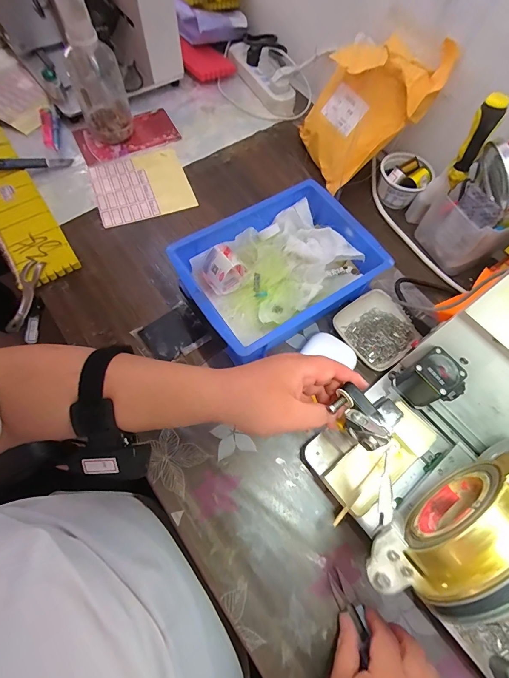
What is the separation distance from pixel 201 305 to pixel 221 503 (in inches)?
8.98

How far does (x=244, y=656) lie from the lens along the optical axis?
14.34 inches

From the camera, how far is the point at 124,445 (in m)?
0.32

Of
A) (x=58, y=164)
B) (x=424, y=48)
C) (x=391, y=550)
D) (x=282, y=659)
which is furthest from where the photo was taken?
(x=58, y=164)

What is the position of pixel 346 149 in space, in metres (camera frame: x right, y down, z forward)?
(0.151, -0.309, 0.557)

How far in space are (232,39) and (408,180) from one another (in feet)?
1.61

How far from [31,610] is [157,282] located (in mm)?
390

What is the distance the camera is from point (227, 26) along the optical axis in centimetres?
68.1

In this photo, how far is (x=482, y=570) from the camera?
202 mm

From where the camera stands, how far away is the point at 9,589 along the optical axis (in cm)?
22.7

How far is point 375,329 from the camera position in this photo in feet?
1.51

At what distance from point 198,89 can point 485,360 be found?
700 millimetres

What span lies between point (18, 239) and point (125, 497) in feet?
1.31

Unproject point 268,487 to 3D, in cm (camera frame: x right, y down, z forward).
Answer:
(1.7, 17.1, 38.8)

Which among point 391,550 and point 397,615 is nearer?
point 391,550

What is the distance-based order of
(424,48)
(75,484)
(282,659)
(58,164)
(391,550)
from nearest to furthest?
(391,550)
(282,659)
(75,484)
(424,48)
(58,164)

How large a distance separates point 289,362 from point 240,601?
0.831 feet

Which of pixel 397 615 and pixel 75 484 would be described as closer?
pixel 397 615

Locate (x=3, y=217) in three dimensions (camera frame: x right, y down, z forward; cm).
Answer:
(-37.7, -18.4, 52.4)

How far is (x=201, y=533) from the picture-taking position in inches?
14.44

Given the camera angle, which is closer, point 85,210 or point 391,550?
point 391,550

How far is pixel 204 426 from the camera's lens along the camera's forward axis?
0.41 m

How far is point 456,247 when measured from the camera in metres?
0.48
